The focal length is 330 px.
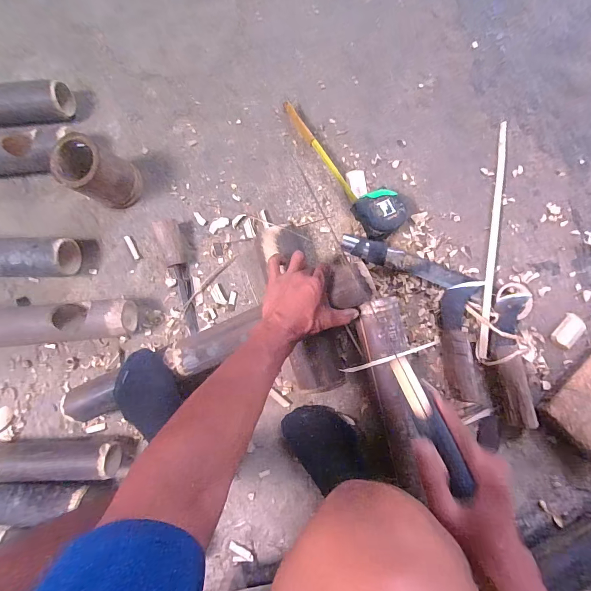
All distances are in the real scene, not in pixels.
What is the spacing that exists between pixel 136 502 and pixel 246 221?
1.502 feet

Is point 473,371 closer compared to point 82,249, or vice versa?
point 473,371

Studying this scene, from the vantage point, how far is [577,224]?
0.58 meters

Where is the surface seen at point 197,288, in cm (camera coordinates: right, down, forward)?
(-17.8, -1.3, 60.7)

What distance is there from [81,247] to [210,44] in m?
0.46

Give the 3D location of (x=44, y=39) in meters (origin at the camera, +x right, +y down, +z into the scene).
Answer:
(-0.500, -0.510, 0.662)

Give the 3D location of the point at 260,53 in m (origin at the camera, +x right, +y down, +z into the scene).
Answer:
(-0.067, -0.464, 0.636)

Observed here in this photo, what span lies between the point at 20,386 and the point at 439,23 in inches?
40.83

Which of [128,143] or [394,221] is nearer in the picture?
[394,221]

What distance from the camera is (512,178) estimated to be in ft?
1.97

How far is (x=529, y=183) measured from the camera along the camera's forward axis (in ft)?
1.96

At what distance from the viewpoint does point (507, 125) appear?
1.975 feet

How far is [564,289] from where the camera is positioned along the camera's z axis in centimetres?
57.3

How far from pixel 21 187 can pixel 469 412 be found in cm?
91.7

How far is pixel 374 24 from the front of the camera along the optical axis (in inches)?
24.90

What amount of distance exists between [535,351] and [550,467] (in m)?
0.19

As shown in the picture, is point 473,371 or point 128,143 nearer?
point 473,371

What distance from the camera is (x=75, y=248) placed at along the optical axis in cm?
59.3

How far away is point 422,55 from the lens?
24.58 inches

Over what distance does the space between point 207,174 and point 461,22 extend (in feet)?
1.82

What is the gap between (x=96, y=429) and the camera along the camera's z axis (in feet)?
1.98
